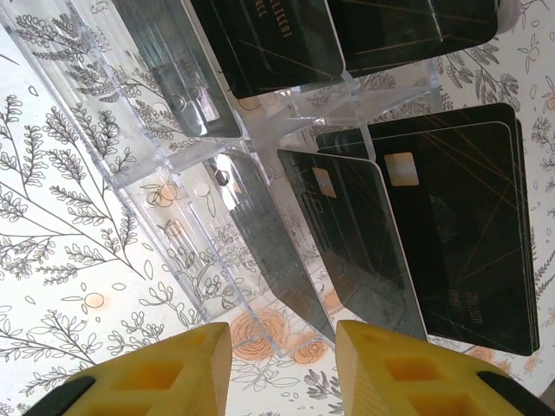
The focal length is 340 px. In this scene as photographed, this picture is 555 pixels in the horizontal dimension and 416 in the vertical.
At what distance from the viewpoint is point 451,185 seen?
0.094 m

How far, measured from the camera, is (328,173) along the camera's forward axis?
0.358ft

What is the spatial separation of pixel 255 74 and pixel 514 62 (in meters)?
0.194

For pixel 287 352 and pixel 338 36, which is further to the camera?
pixel 287 352

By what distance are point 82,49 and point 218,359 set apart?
13.6cm

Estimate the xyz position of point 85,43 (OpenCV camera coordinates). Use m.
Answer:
(-0.081, -0.068, 0.139)

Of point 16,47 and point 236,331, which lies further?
point 236,331

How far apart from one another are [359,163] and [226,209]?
103 mm

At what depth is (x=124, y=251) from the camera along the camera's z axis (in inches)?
6.72

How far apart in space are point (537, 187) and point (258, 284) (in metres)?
0.223

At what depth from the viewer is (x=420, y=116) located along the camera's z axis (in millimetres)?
89

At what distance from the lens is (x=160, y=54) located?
148mm

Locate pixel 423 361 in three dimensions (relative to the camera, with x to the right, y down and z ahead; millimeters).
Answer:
(30, 32, 70)

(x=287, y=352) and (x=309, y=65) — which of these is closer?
(x=309, y=65)

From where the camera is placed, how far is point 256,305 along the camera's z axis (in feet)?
0.675

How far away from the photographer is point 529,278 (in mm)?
97

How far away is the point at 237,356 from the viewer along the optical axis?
213 mm

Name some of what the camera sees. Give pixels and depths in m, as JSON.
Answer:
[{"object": "cards", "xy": [452, 234], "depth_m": 0.103}, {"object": "chip", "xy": [400, 169], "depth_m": 0.100}]
